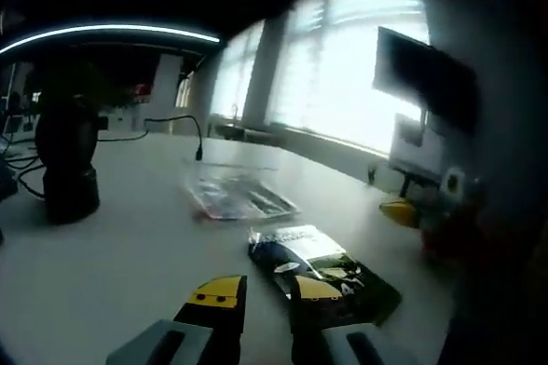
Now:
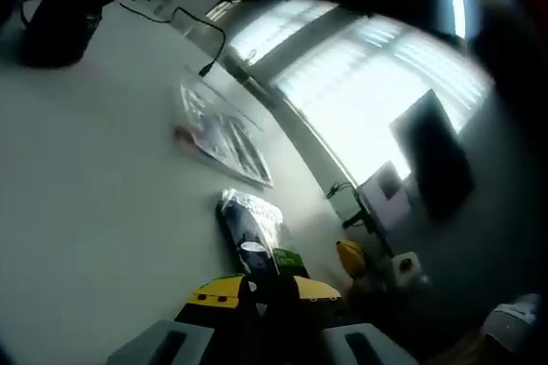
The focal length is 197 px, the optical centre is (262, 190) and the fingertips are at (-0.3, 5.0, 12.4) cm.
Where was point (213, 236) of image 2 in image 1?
[254, 275]
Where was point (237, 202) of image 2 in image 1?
[264, 241]
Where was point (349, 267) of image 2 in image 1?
[406, 220]
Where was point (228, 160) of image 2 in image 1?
[248, 213]
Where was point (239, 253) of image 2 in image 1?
[277, 278]
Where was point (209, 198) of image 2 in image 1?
[242, 249]
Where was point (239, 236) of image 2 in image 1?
[273, 265]
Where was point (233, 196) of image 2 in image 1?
[259, 238]
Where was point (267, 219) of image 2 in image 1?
[297, 240]
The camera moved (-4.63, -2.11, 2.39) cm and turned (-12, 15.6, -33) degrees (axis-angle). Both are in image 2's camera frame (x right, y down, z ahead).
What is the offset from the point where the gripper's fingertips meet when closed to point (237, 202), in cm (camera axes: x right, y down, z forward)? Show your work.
Match in image 1: (264, 241)
Lens distortion: small
Corrected for the turn = (264, 241) rotated by (12, -15.6, 33) degrees = (195, 179)
Disparity in x = 195 − 237 = -42 px
Pixels from centre = 195 − 262 = -67 px
Depth = (focal length × move right − pixels from centre × move ahead) ÷ disparity = (197 × (-4.63) − (-67) × 2.39) ÷ (-42) = (-912.11 − (-160.13)) ÷ (-42) = -751.98 ÷ (-42) = 17.9 cm
Right of the camera = (x − centre x) × depth ÷ focal length = (237 − 262) × 17.9 ÷ 197 = -2.3 cm
Down from the camera = (y − centre y) × depth ÷ focal length = (202 − 190) × 17.9 ÷ 197 = 1.1 cm
Offset = (right, down, depth) − fingertips = (-2.3, 1.1, 17.9) − (-0.3, 5.0, 12.4) = (-2.0, -3.9, 5.5) cm
If I closed now, would that point be between the fingertips? no
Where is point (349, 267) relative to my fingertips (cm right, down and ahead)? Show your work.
Match in image 1: (406, 220)
Lens distortion: too large to triangulate
Estimated depth ≈ 26.0 cm
Right of the camera ≈ 13.2 cm
Down from the camera ≈ 11.7 cm
Offset = (right, down, depth) − fingertips = (13.2, 11.7, 26.0) − (-0.3, 5.0, 12.4) = (13.5, 6.7, 13.6) cm
If I closed now, would that point be between the fingertips? no
